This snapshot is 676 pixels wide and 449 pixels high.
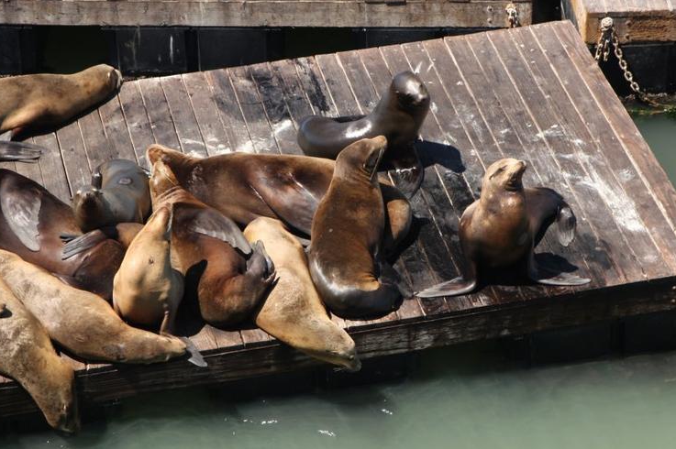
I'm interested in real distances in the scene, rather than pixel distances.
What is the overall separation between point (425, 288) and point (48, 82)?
3.47m

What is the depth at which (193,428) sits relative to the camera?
13079mm

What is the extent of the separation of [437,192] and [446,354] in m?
0.99

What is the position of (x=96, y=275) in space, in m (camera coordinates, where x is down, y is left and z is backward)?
(0.24, 1.13, -12.70)

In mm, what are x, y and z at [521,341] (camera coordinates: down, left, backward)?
(579, -908, -13458)

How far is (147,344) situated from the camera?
12.2m

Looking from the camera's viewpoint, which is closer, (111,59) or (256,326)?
(256,326)

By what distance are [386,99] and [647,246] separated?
1.68 m

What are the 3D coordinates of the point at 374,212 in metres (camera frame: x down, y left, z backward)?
(-0.06, -0.18, -13.17)

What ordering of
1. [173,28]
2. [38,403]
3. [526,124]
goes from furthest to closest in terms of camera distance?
1. [173,28]
2. [526,124]
3. [38,403]

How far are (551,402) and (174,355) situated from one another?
6.59 ft

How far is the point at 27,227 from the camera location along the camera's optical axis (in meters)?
13.3

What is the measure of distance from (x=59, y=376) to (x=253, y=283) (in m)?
0.97

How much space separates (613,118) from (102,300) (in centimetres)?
387

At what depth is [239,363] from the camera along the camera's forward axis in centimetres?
1271

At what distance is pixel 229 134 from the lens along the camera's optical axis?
50.5ft

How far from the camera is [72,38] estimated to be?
65.0 ft

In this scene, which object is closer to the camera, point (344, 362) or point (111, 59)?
point (344, 362)

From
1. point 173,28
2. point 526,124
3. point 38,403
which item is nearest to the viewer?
point 38,403

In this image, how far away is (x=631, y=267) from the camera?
1318cm

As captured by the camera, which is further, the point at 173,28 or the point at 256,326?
the point at 173,28

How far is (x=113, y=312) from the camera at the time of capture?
488 inches

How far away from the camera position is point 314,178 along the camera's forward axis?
45.1 ft
